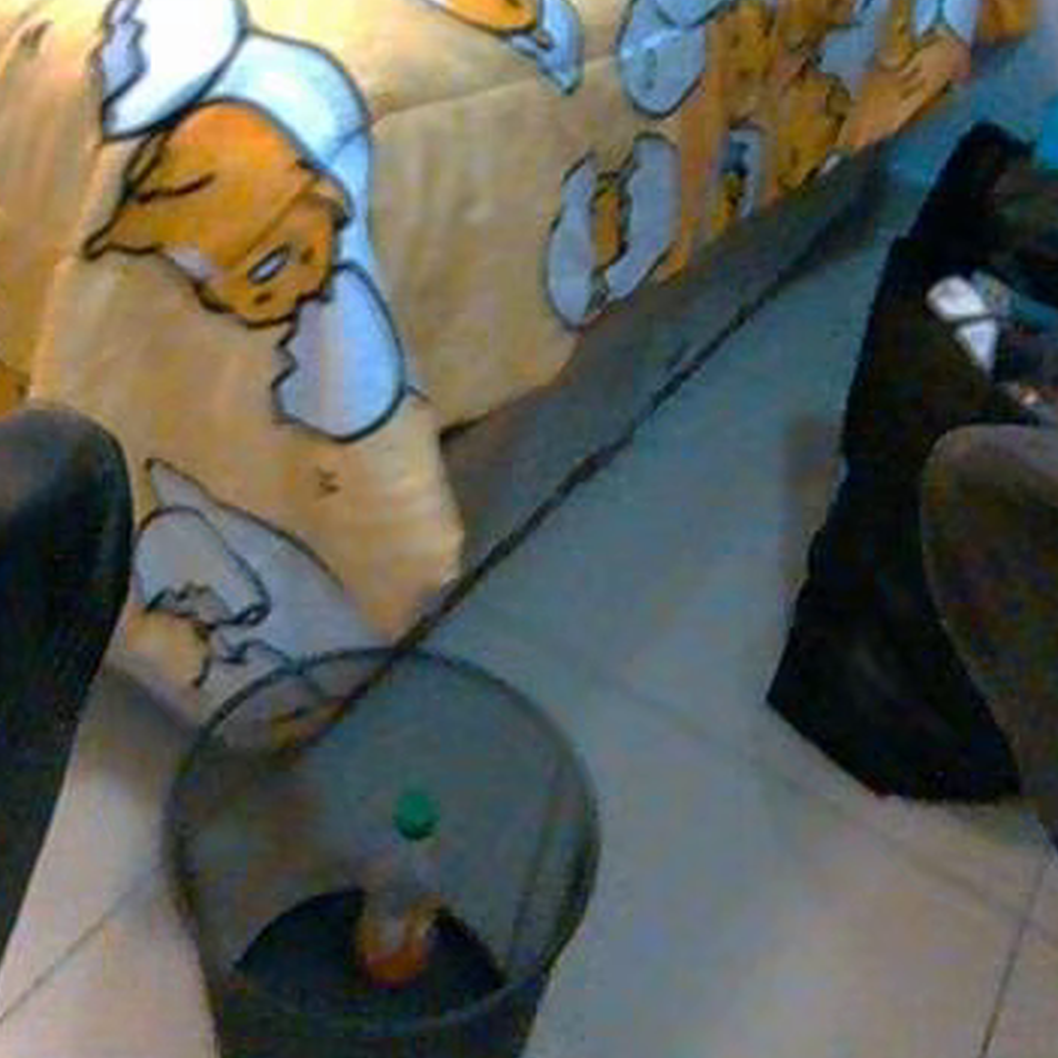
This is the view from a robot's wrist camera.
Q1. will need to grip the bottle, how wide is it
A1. roughly 5.1 cm

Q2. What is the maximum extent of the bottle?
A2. roughly 12.7 cm

